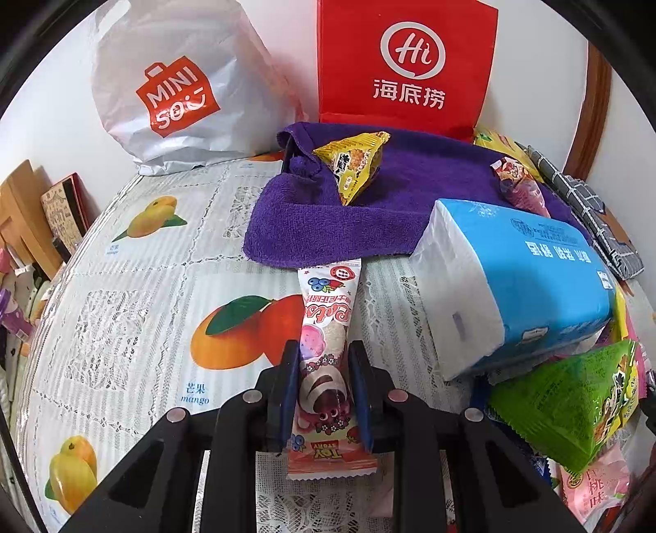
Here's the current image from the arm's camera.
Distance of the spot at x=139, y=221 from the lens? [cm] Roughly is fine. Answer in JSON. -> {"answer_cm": 20}
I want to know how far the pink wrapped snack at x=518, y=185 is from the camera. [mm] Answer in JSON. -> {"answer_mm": 202}
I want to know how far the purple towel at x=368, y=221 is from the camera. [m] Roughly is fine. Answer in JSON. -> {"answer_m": 0.14}
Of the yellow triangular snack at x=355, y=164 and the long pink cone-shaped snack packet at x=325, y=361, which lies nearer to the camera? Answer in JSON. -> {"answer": "long pink cone-shaped snack packet"}
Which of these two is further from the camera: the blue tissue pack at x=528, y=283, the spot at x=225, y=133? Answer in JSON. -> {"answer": "spot at x=225, y=133"}
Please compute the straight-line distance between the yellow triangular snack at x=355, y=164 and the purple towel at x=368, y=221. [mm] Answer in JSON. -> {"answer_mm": 72}
